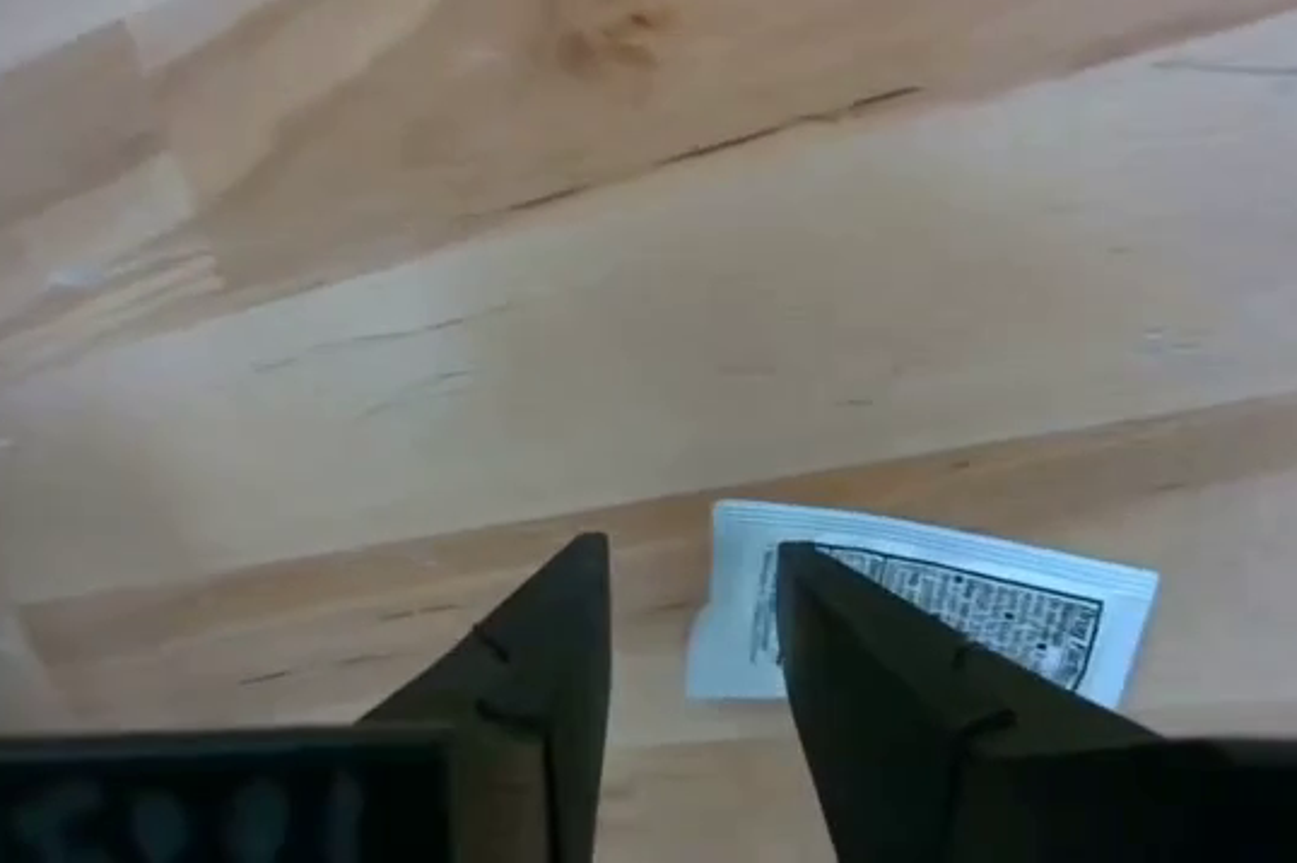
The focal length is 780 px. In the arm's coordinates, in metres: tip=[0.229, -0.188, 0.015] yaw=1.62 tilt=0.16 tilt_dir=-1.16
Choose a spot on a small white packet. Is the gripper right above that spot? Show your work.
Small white packet: at (1047, 606)
Going straight down, the gripper lands at: (712, 476)
Error right in the picture ≈ 0.055 m
Error up in the picture ≈ -0.014 m
Picture right, in the arm's axes = (cos(yaw), sin(yaw)) = (cos(1.62), sin(1.62)) = (-0.049, 0.999)
Picture up, in the arm's axes = (-sin(yaw), cos(yaw)) = (-0.999, -0.049)
Move = error right * picture right + error up * picture up = 0.055 * (-0.049, 0.999) + (-0.014) * (-0.999, -0.049) = (0.011, 0.056) m
Goal = tip + move = (0.229, -0.188) + (0.011, 0.056) = (0.240, -0.132) m
Length of the move = sqrt(0.011^2 + 0.056^2) = 0.057 m
Lined up (within 0.02 m)? 0.057 >= 0.02, so no
